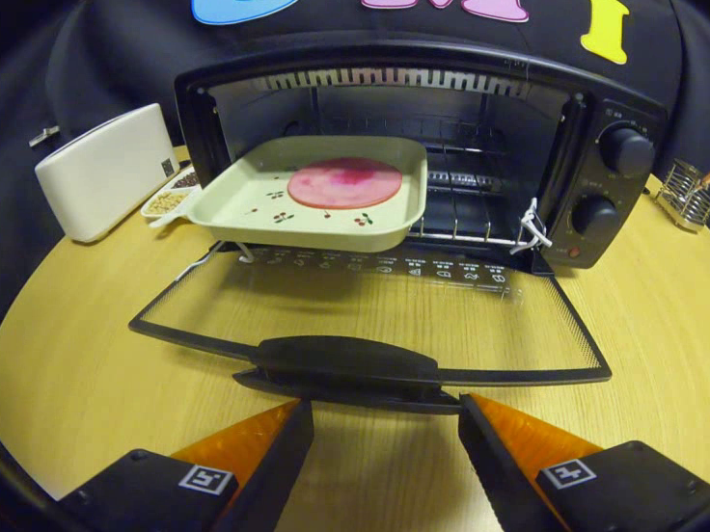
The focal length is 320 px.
The distance from the black metal toaster oven @ (613, 171) to pixel (332, 455) is 273 millimetres.
The black metal toaster oven @ (613, 171) sits 148 millimetres from the camera.
Of the pair pixel (332, 455) and pixel (136, 236), the one farther out is pixel (136, 236).
From pixel (136, 236) to pixel (345, 269) it is 297 millimetres.
